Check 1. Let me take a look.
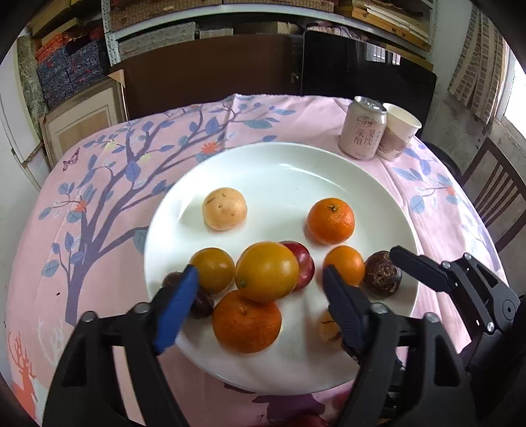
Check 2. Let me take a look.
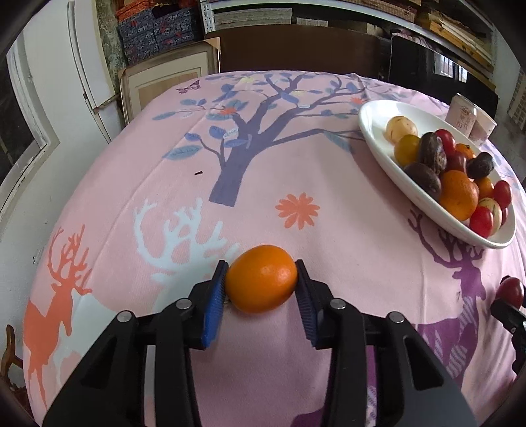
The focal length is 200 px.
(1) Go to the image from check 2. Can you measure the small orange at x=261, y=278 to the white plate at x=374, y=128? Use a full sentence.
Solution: The distance separating the small orange at x=261, y=278 and the white plate at x=374, y=128 is roughly 21.8 centimeters.
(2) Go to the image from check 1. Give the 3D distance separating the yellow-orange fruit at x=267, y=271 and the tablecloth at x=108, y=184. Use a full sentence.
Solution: The estimated distance from the tablecloth at x=108, y=184 to the yellow-orange fruit at x=267, y=271 is 28.6 centimeters.
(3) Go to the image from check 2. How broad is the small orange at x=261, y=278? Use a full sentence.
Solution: To grasp the small orange at x=261, y=278, the gripper must open about 4.1 centimeters.
